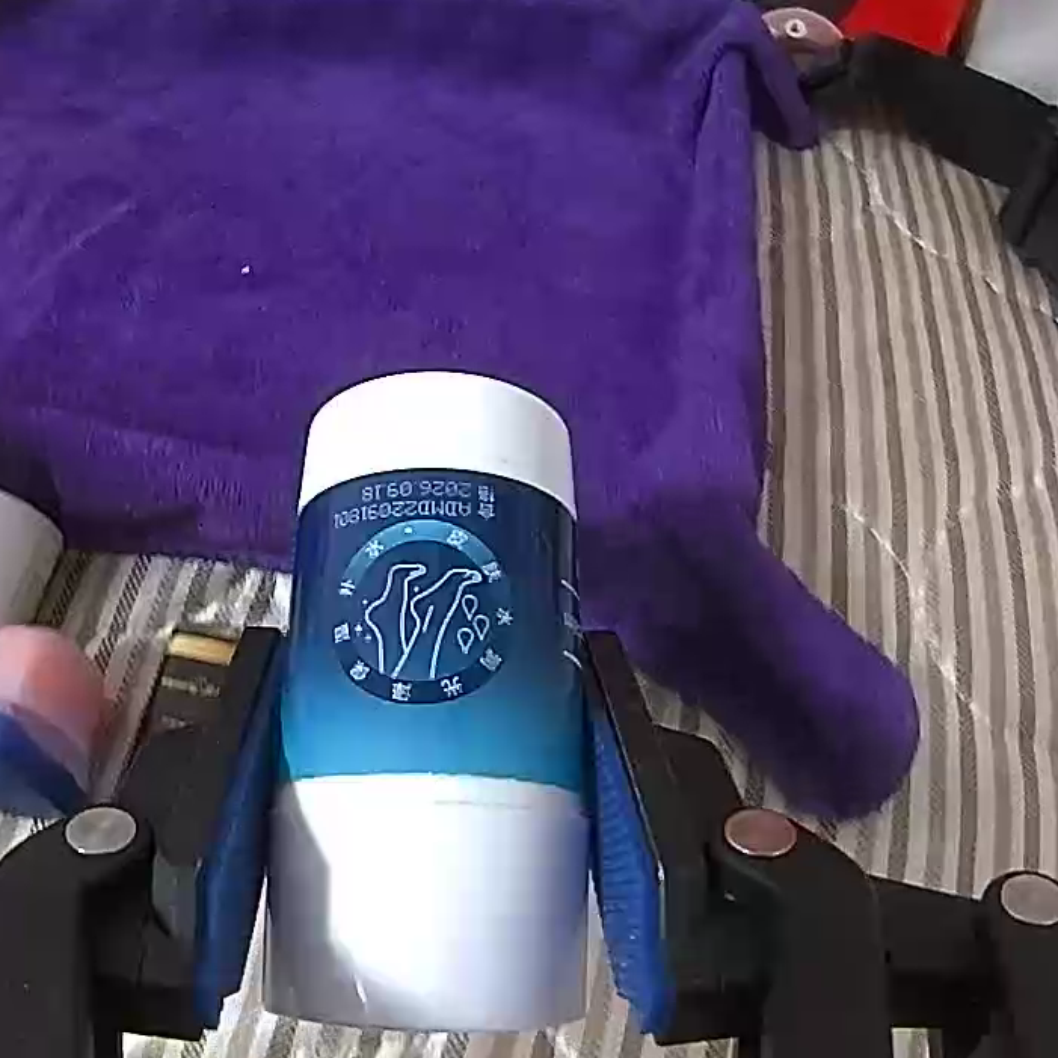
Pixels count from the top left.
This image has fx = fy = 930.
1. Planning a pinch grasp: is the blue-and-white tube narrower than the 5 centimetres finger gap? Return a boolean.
true
